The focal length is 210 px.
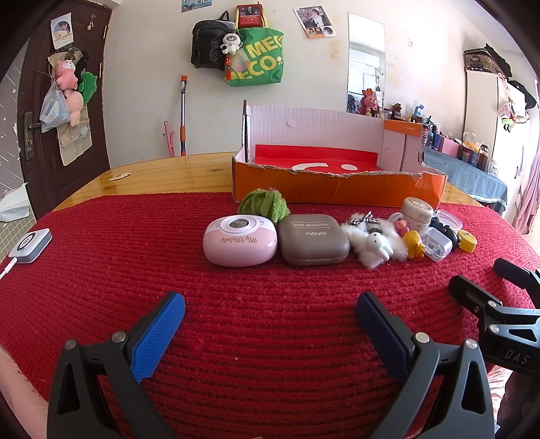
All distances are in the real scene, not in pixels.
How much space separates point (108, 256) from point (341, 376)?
7.57 inches

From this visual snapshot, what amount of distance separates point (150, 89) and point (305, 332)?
1.547 m

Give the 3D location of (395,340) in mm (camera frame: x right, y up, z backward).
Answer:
(48, -41, -62)

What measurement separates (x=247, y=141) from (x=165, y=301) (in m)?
0.282

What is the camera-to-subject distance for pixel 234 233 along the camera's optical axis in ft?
0.424

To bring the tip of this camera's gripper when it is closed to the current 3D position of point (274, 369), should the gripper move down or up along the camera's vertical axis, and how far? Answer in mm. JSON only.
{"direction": "down", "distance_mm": 27}

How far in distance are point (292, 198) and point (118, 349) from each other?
0.647ft

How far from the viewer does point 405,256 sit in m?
0.138

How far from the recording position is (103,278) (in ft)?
0.393

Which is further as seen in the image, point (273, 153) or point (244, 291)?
point (273, 153)

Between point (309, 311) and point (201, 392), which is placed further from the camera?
point (309, 311)

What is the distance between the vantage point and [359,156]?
0.378 m

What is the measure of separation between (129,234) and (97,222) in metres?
0.079

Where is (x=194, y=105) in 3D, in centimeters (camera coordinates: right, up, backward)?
(-47.8, 81.2, -106.3)

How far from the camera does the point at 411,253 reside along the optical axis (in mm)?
137

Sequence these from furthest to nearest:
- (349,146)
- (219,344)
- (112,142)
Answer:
1. (112,142)
2. (349,146)
3. (219,344)

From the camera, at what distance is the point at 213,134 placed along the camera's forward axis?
3.889ft

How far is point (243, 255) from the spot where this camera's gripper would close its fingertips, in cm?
2.8

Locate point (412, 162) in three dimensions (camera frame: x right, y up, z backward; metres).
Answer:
(0.237, 0.120, -0.273)

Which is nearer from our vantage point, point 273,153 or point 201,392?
point 201,392

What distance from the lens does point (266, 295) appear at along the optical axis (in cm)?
11.9

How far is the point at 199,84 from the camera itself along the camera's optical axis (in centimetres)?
98.6

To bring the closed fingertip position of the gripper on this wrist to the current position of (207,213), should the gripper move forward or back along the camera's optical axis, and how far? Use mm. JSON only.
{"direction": "forward", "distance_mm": 71}

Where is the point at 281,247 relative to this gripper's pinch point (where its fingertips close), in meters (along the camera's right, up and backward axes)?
(0.008, 0.026, -0.009)

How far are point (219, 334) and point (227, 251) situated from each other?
5.1 centimetres

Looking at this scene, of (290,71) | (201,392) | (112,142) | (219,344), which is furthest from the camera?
(112,142)

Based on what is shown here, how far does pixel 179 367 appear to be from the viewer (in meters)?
0.077
